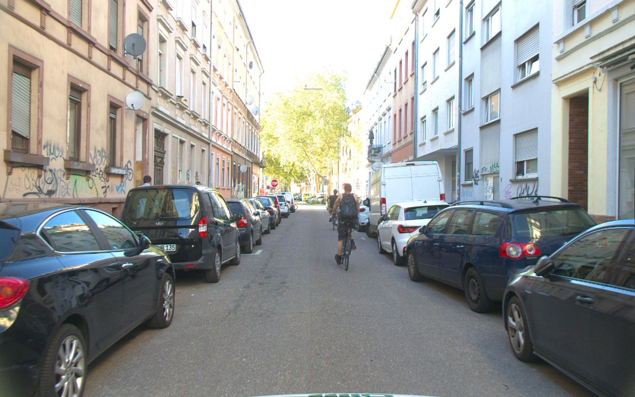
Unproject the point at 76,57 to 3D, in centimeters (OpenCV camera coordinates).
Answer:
(-610, -326, 1325)

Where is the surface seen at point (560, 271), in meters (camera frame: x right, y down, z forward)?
(2.07, 0.63, 4.66)

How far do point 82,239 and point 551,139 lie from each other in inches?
473

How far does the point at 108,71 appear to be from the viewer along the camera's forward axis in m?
15.3

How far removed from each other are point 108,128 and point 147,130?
3.82m

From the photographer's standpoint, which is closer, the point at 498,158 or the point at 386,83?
the point at 498,158

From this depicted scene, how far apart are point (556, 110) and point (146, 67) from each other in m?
13.6

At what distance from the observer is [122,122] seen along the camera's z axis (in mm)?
16534

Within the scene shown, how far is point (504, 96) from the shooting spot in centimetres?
1679

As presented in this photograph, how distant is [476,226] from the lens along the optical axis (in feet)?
25.9

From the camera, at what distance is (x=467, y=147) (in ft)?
67.9

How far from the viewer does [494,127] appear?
1778cm

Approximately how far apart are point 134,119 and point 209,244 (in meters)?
9.87

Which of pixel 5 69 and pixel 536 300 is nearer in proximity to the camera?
pixel 536 300

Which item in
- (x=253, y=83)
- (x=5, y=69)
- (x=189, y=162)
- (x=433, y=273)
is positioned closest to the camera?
(x=433, y=273)

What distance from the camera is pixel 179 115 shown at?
2365cm

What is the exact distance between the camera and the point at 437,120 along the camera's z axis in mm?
26757

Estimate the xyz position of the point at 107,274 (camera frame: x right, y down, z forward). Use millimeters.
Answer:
(-1815, 639, 4510)

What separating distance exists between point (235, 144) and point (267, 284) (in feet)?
107

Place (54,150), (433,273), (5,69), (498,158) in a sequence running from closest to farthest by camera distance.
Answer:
(433,273) → (5,69) → (54,150) → (498,158)

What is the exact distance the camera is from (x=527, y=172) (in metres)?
15.2

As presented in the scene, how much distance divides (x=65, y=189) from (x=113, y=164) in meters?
3.74

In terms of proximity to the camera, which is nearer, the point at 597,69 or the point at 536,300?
the point at 536,300
